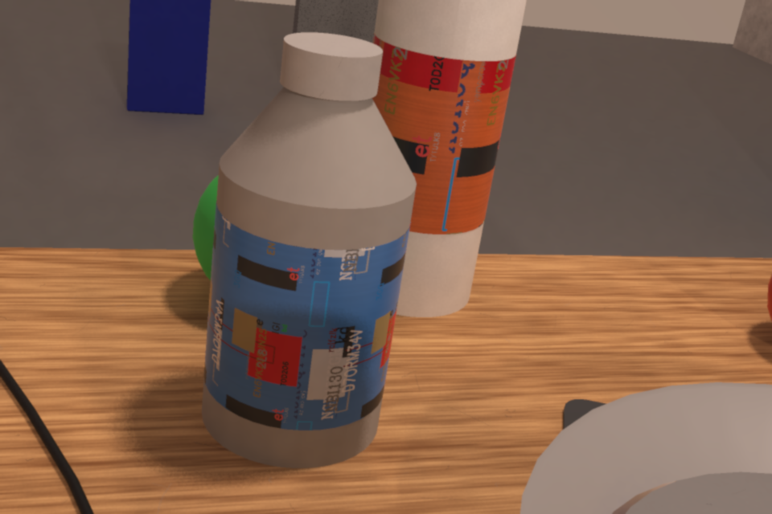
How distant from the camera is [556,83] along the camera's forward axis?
3.823 meters

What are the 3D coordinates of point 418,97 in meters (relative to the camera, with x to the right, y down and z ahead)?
(0.013, -0.064, 0.393)

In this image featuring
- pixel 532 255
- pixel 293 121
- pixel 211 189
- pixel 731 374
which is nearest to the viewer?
pixel 293 121

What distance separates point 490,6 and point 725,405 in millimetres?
173

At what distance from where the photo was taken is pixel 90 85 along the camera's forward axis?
295.5 cm

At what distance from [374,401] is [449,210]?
11.1cm

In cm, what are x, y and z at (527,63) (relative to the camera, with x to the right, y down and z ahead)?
(58.8, -80.9, 410.2)

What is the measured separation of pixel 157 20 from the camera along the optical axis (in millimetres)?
2690

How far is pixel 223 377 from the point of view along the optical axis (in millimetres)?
319

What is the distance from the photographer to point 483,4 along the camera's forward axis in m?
0.378

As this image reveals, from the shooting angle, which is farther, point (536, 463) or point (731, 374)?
point (731, 374)

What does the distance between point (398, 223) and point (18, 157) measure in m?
2.233

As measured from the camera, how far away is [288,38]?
0.968 ft

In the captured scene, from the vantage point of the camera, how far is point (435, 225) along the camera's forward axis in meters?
0.415

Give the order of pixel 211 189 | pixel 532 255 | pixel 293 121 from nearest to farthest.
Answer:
pixel 293 121, pixel 211 189, pixel 532 255

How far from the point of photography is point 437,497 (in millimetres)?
319

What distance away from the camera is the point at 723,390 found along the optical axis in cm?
35.5

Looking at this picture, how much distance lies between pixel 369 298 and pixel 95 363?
0.121 meters

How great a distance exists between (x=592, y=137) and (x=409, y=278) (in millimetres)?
2869

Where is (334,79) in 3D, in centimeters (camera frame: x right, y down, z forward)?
(-1.5, -5.2, 28.6)

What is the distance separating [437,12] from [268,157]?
123mm

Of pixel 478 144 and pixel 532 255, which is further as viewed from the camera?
pixel 532 255
